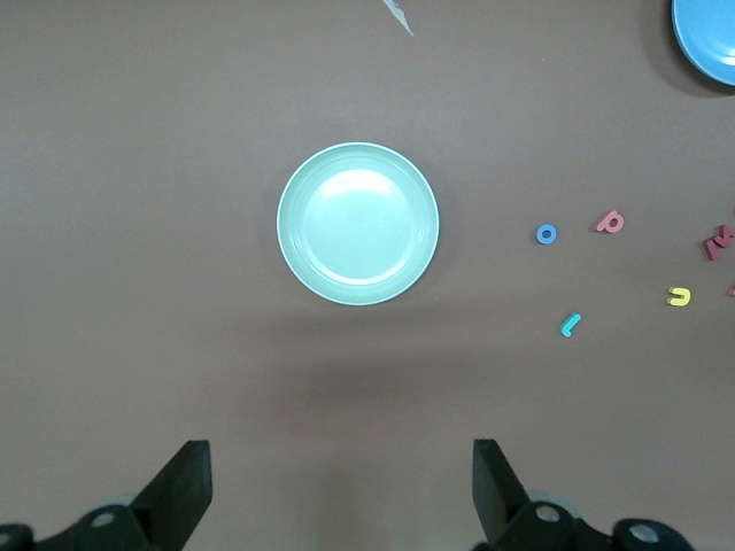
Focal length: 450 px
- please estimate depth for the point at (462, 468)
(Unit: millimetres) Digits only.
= 620
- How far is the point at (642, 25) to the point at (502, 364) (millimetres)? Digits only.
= 447
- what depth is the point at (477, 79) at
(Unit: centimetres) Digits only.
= 54
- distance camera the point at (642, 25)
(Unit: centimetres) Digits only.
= 53
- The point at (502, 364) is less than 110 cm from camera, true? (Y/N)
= Y.
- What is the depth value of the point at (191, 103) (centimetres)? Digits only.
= 55
